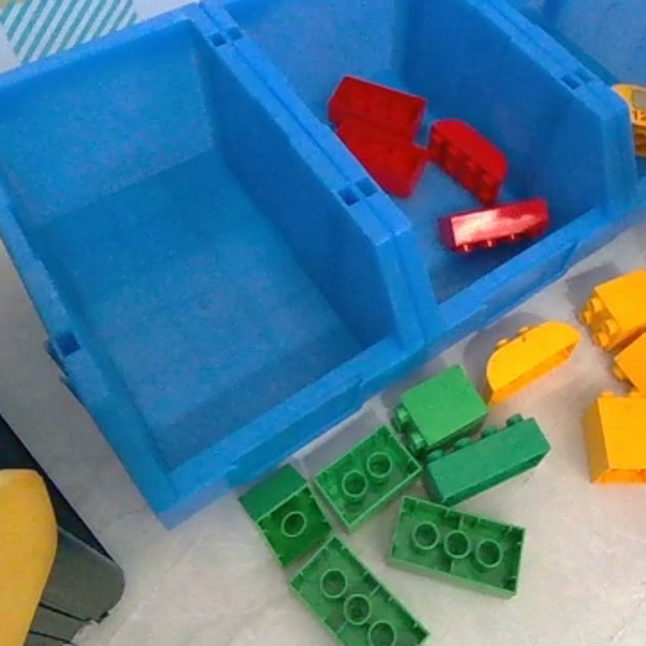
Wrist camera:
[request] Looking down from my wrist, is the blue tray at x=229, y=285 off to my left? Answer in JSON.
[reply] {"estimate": true}
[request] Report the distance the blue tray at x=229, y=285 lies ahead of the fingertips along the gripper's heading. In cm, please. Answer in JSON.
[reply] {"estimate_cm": 31.4}
